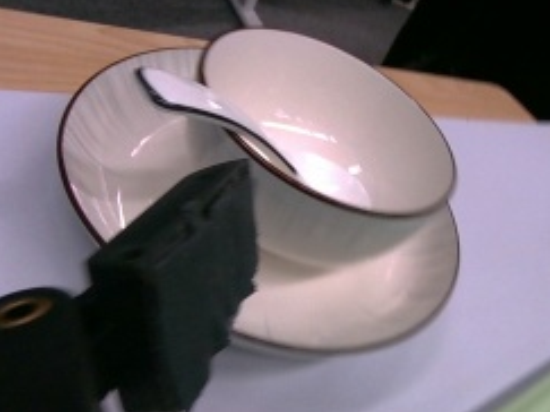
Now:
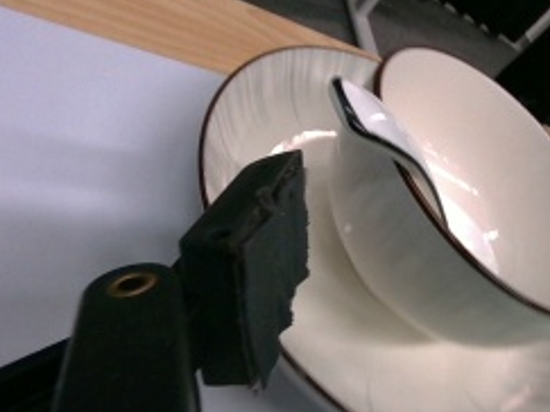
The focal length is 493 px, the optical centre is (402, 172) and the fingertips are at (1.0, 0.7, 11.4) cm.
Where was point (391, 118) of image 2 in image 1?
[206, 91]
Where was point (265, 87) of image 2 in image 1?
[118, 95]
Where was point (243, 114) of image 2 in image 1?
[100, 122]
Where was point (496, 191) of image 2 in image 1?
[352, 134]
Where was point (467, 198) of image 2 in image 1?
[325, 146]
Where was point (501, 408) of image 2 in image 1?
[389, 307]
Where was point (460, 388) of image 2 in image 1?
[352, 300]
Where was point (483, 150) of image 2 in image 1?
[332, 104]
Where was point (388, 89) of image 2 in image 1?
[213, 69]
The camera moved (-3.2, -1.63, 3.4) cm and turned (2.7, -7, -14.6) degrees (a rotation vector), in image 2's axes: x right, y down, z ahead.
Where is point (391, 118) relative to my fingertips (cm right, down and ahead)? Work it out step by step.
Match in image 1: (206, 91)
Lens distortion: small
Corrected for the turn = (206, 91) rotated by (-2.7, 7, 14.6) degrees = (296, 80)
Disparity in x = 296 - 391 = -95 px
Pixels from centre = 296 - 402 = -106 px
Depth = (focal length * move right - pixels from centre * move ahead) / disparity = (493 * (-3.2) - (-106) * 3.4) / (-95) = (-1577.6 - (-360.4)) / (-95) = -1217.2 / (-95) = 12.8 cm
Right of the camera = (x - centre x) * depth / focal length = (391 - 402) * 12.8 / 493 = -0.3 cm
Down from the camera = (y - centre y) * depth / focal length = (118 - 172) * 12.8 / 493 = -1.4 cm
Offset = (right, down, depth) - fingertips = (-0.3, -1.4, 12.8) - (1.0, 0.7, 11.4) = (-1.3, -2.1, 1.4) cm
Between the fingers? no
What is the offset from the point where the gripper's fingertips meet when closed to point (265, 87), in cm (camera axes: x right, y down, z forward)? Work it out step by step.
Match in image 1: (118, 95)
Lens distortion: small
Corrected for the turn = (118, 95) rotated by (-2.7, 7, 14.6) degrees = (218, 65)
Disparity in x = 218 - 265 = -47 px
Pixels from centre = 218 - 402 = -184 px
Depth = (focal length * move right - pixels from centre * move ahead) / disparity = (493 * (-3.2) - (-184) * 3.4) / (-47) = (-1577.6 - (-625.6)) / (-47) = -952 / (-47) = 20.3 cm
Right of the camera = (x - centre x) * depth / focal length = (265 - 402) * 20.3 / 493 = -5.6 cm
Down from the camera = (y - centre y) * depth / focal length = (87 - 172) * 20.3 / 493 = -3.5 cm
Offset = (right, down, depth) - fingertips = (-5.6, -3.5, 20.3) - (1.0, 0.7, 11.4) = (-6.6, -4.2, 8.9) cm
Between the fingers? no
